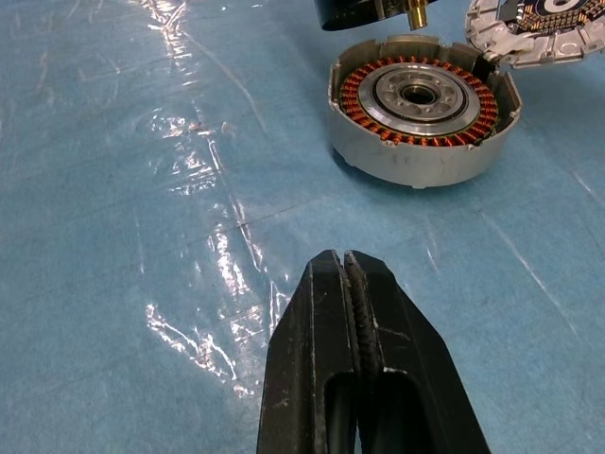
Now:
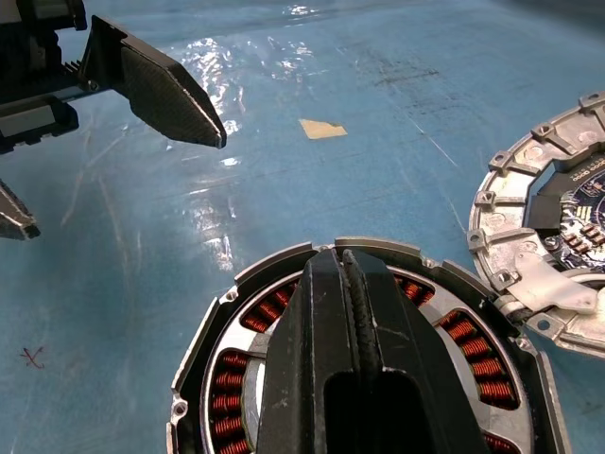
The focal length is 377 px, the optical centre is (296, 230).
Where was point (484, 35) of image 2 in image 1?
out of view
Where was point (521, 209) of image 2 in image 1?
[494, 12]
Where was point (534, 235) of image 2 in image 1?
[502, 23]
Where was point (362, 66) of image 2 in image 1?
out of view
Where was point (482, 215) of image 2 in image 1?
[472, 20]
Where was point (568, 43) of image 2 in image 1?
out of view
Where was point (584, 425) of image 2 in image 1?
[524, 133]
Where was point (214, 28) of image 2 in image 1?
out of view
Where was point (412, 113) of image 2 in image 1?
out of view
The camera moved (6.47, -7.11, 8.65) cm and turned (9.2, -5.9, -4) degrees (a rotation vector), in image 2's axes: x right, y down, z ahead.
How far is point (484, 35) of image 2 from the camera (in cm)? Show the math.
Match in image 1: out of view, so can't triangulate
Estimated depth: about 33.4 cm
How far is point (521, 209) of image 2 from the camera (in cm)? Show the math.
Match in image 1: (494, 12)
Lens distortion: small
Corrected for the turn = (494, 12) rotated by (-9.2, 5.9, 4) degrees = (542, 91)
Parallax in y = 91 - 209 = -118 px
Pixels from centre = 91 - 230 = -139 px
Depth = (focal length * move down - pixels from centre * move ahead) / parallax = (377 * (-7.11) - (-139) * 8.65) / (-118) = (-2680.47 - (-1202.35)) / (-118) = -1478.12 / (-118) = 12.5 cm
